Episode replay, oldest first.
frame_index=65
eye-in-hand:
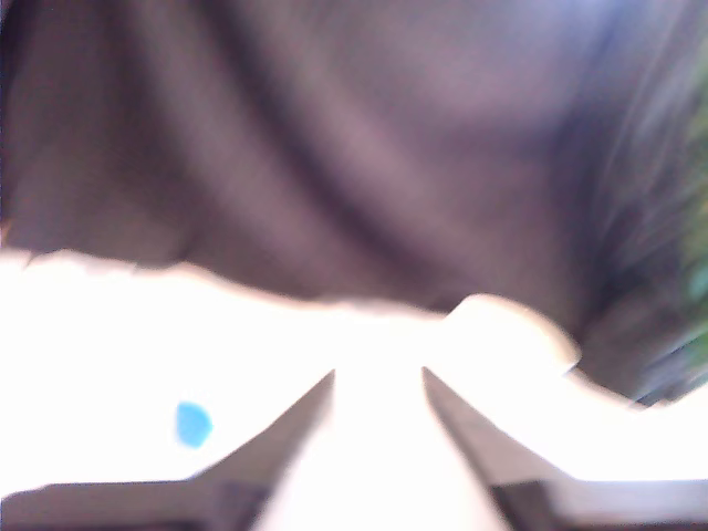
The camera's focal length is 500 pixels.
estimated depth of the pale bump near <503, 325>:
468 millimeters
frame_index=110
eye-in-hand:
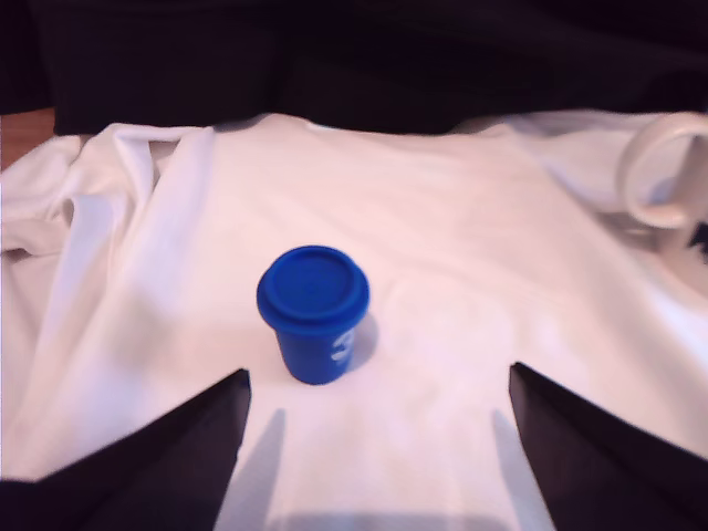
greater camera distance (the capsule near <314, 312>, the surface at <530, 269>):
The surface at <530, 269>
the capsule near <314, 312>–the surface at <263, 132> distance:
186 millimeters
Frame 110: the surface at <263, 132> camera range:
290 millimeters
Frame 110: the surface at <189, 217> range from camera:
233 millimeters
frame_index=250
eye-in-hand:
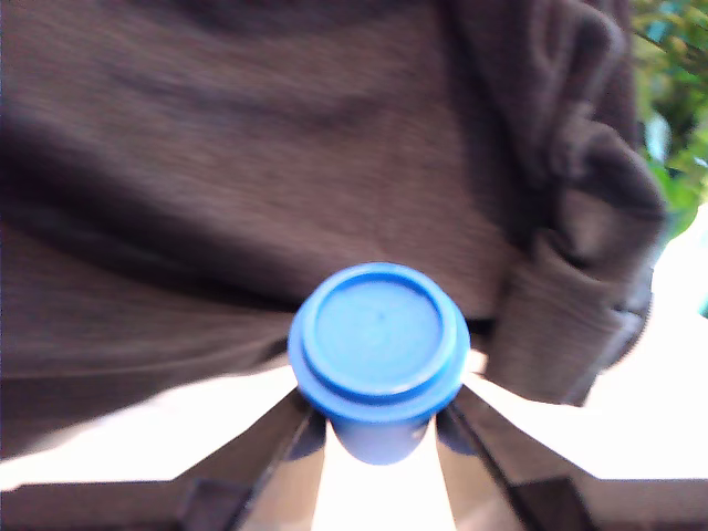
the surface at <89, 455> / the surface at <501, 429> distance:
187 millimeters
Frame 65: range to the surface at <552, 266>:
443 millimeters
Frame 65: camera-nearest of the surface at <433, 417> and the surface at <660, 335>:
The surface at <433, 417>
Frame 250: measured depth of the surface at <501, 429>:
94 millimeters
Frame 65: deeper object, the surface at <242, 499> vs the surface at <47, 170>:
The surface at <47, 170>
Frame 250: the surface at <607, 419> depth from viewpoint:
303 millimeters
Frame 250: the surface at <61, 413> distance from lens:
205 millimeters
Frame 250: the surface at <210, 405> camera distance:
247 millimeters
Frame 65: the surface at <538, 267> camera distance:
444 millimeters
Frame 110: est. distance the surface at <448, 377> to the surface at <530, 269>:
69 millimeters
